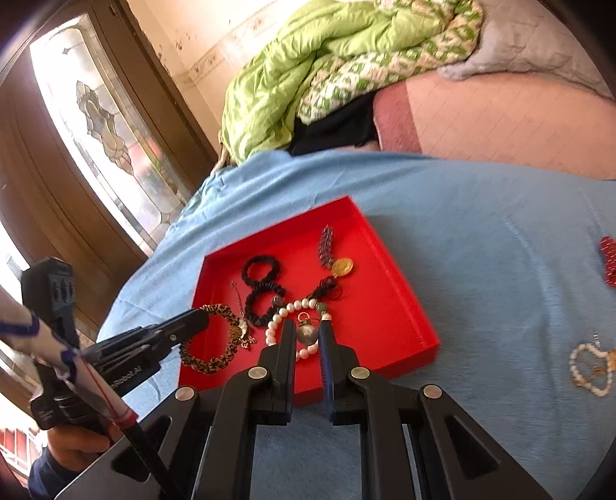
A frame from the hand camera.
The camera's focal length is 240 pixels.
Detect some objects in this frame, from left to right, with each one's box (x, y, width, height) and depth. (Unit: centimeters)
1. red box lid: [179, 197, 260, 208]; 21.0 cm
2. leopard print hair tie: [180, 304, 63, 71]; 19.4 cm
3. black bracelet: [241, 255, 39, 33]; 30.7 cm
4. black bracelet: [244, 281, 42, 46]; 28.3 cm
5. pearl bracelet: [265, 298, 67, 63]; 24.4 cm
6. black cord: [307, 276, 35, 24]; 24.6 cm

